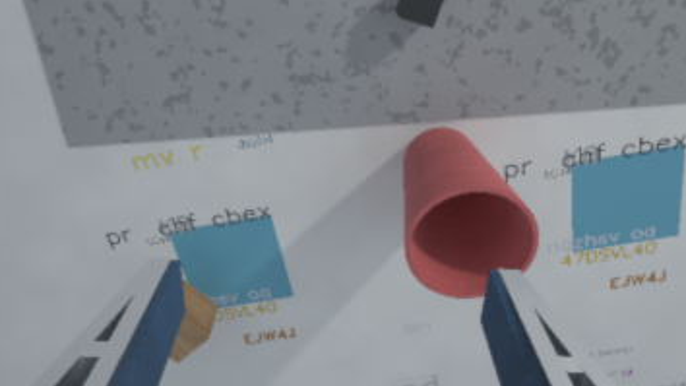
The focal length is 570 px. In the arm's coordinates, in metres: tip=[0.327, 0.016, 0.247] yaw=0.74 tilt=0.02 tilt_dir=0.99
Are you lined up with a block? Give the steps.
Block: pixel (419, 2)
Spot straight below the gripper: (332, 18)
Offset right in the picture ~ 0.052 m
Offset up in the picture ~ 0.016 m
Picture right, in the arm's axes = (cos(yaw), sin(yaw)) = (cos(0.74), sin(0.74)) = (0.738, 0.674)
Picture up, in the arm's axes = (-sin(yaw), cos(yaw)) = (-0.674, 0.738)
Move = offset right * picture right + offset up * picture up = 0.052 * (0.738, 0.674) + 0.016 * (-0.674, 0.738) = (0.028, 0.047) m
Target = tip + move = (0.327, 0.016) + (0.028, 0.047) = (0.355, 0.063) m
Length of the move = sqrt(0.028**2 + 0.047**2) = 0.055 m
Lined up (within 0.02 m)? 0.055 >= 0.02, so no
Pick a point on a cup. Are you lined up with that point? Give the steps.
Cup: pixel (462, 222)
Spot straight below the gripper: (332, 18)
Offset right in the picture ~ 0.091 m
Offset up in the picture ~ -0.125 m
Picture right, in the arm's axes = (cos(yaw), sin(yaw)) = (cos(0.74), sin(0.74)) = (0.738, 0.674)
Picture up, in the arm's axes = (-sin(yaw), cos(yaw)) = (-0.674, 0.738)
Move = offset right * picture right + offset up * picture up = 0.091 * (0.738, 0.674) + (-0.125) * (-0.674, 0.738) = (0.151, -0.031) m
Target = tip + move = (0.327, 0.016) + (0.151, -0.031) = (0.478, -0.015) m
Length of the move = sqrt(0.151**2 + (-0.031)**2) = 0.154 m
Lined up (within 0.02 m)? 0.154 >= 0.02, so no
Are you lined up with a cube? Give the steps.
Cube: pixel (192, 322)
Spot straight below the gripper: (332, 18)
Offset right in the picture ~ -0.100 m
Offset up in the picture ~ -0.227 m
Picture right, in the arm's axes = (cos(yaw), sin(yaw)) = (cos(0.74), sin(0.74)) = (0.738, 0.674)
Picture up, in the arm's axes = (-sin(yaw), cos(yaw)) = (-0.674, 0.738)
Move = offset right * picture right + offset up * picture up = -0.100 * (0.738, 0.674) + (-0.227) * (-0.674, 0.738) = (0.079, -0.235) m
Target = tip + move = (0.327, 0.016) + (0.079, -0.235) = (0.406, -0.219) m
Length of the move = sqrt(0.079**2 + (-0.235)**2) = 0.248 m
Lined up (within 0.02 m)? 0.248 >= 0.02, so no
